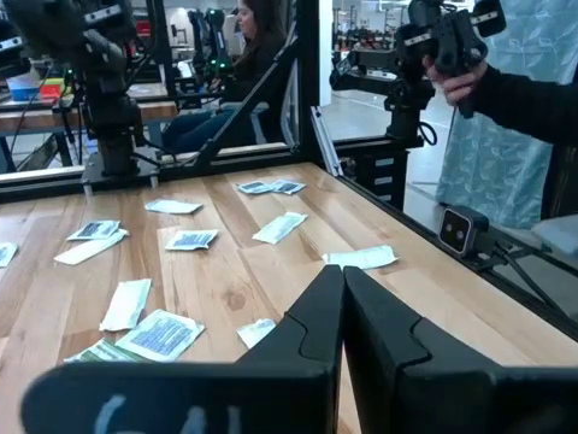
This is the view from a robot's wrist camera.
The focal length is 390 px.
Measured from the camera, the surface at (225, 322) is 36.5cm away.
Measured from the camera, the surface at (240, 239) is 51.2cm away.
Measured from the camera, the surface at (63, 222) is 58.0cm away.
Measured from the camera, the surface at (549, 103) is 54.9cm away.
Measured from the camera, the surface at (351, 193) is 64.5cm away.
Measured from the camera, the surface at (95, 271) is 45.6cm away.
